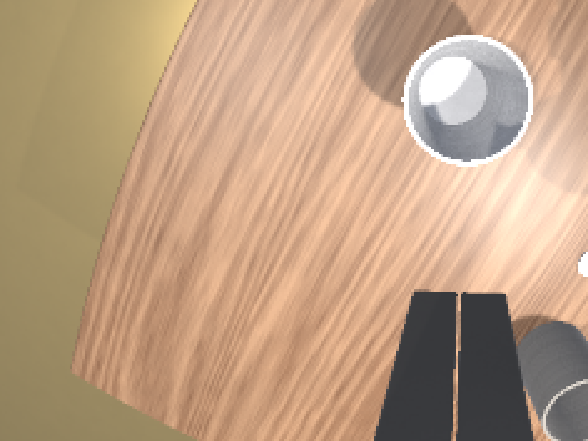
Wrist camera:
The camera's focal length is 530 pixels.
1. Now determine: the cup at 467,100 or pixel 68,394, which is farther from the camera?
Pixel 68,394
2. Now determine: pixel 53,417 or the mug at 561,367, which is farther from the camera?
Pixel 53,417
3. Now determine: pixel 581,235 or pixel 128,389, which is farther from the camera?
Pixel 128,389
